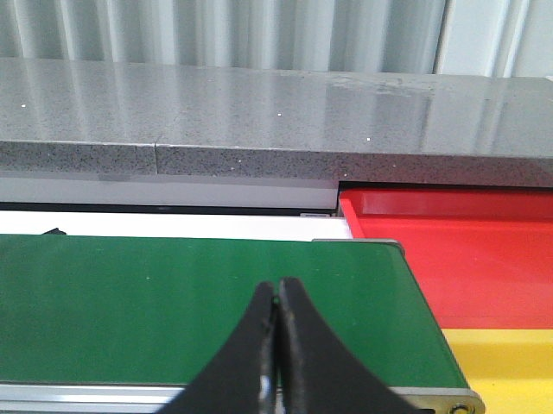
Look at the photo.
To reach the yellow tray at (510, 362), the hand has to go right.
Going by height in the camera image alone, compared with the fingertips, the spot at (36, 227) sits higher.
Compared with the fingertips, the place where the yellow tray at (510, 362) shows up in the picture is lower.
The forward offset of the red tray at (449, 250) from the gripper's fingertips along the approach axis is 33.1 centimeters.
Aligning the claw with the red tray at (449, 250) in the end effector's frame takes 19.1 centimeters right and 15.3 centimeters down.
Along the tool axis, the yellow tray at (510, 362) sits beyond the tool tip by 15.5 centimeters.
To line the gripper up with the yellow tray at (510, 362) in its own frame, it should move 16.9 centimeters right and 15.4 centimeters down.
